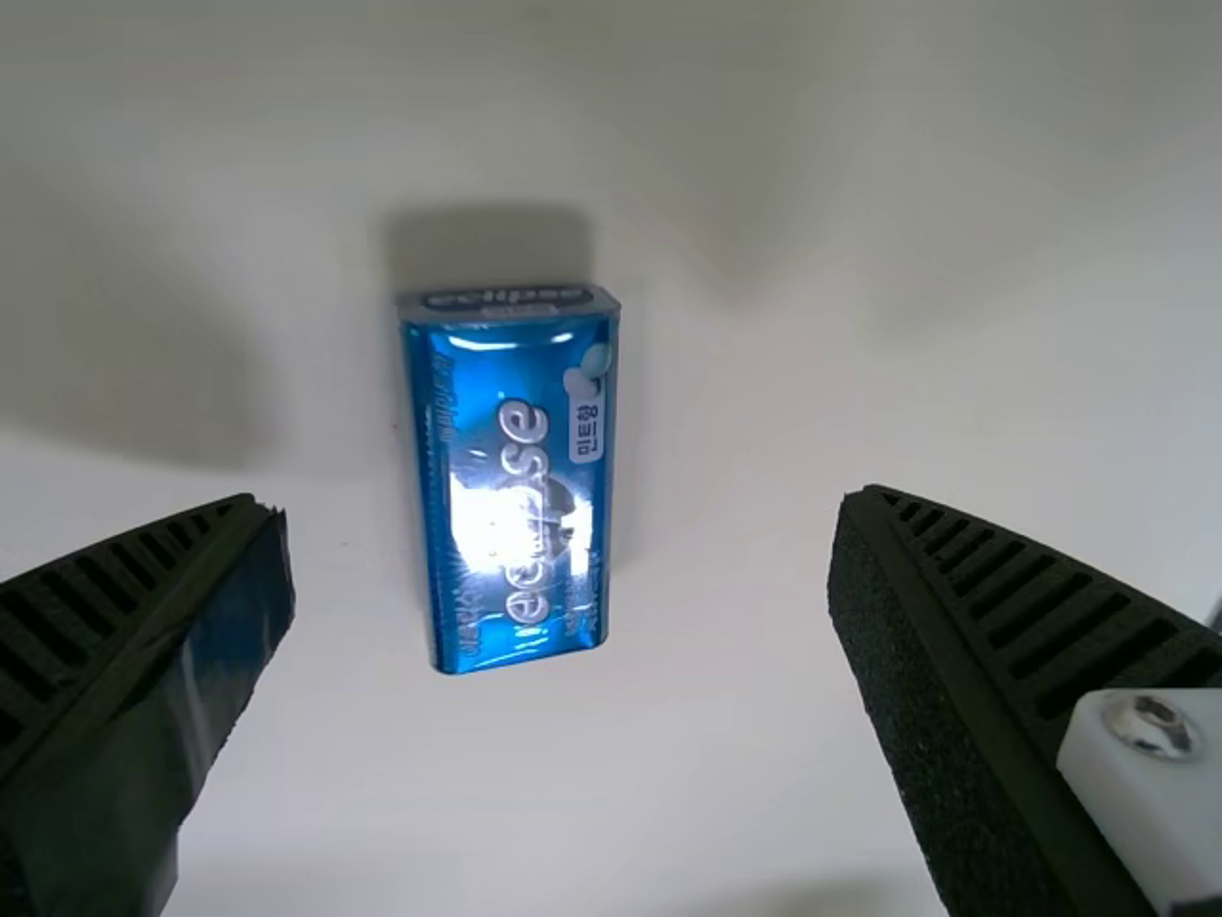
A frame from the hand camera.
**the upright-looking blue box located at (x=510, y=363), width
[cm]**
3.5 cm.

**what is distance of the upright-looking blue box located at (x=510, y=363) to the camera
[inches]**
4.9 in.

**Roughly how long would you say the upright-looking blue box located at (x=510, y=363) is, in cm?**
7.5 cm.

